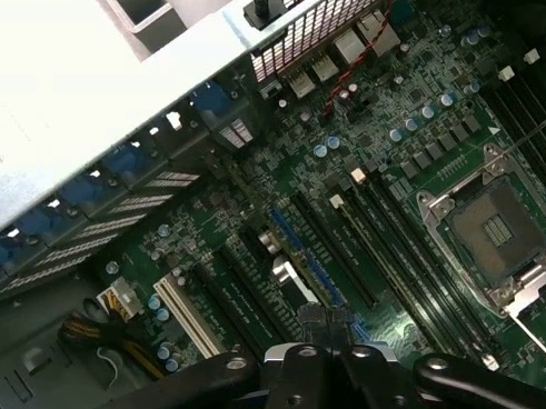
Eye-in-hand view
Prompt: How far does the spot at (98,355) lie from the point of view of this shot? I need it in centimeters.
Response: That's 24.5 centimeters.

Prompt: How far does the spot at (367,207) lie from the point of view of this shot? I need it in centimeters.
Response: That's 28.3 centimeters.

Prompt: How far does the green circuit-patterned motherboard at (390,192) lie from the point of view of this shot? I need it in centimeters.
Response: That's 27.8 centimeters.

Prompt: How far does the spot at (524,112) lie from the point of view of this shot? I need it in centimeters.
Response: That's 27.5 centimeters.

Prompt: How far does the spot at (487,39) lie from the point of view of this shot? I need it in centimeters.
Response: That's 27.8 centimeters.

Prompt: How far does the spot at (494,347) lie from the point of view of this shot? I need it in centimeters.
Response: That's 28.2 centimeters.

